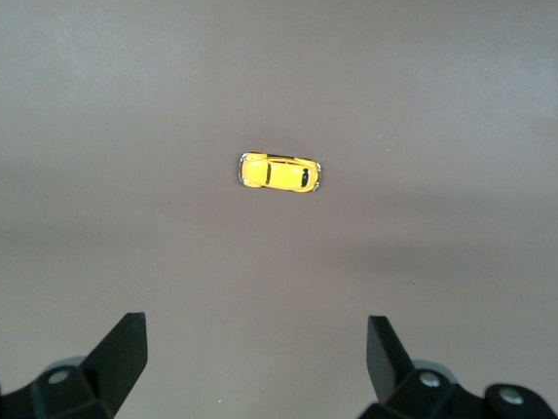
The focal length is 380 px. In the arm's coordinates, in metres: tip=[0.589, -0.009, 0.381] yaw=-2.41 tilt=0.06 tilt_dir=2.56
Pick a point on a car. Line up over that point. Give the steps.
Car: pixel (279, 172)
Where the gripper would land: (270, 185)
Offset right in the image ~ 0.012 m
Offset up in the image ~ 0.018 m
Image right, in the arm's axes = (cos(yaw), sin(yaw)) = (cos(-2.41), sin(-2.41)) = (-0.744, -0.668)
Image up, in the arm's axes = (-sin(yaw), cos(yaw)) = (0.668, -0.744)
Move = offset right * image right + offset up * image up = 0.012 * (-0.744, -0.668) + 0.018 * (0.668, -0.744) = (0.003, -0.021) m
Target = tip + move = (0.589, -0.009) + (0.003, -0.021) = (0.592, -0.030) m
Length of the move = sqrt(0.003**2 + (-0.021)**2) = 0.021 m
Already lined up (within 0.02 m)? 0.021 >= 0.02, so no
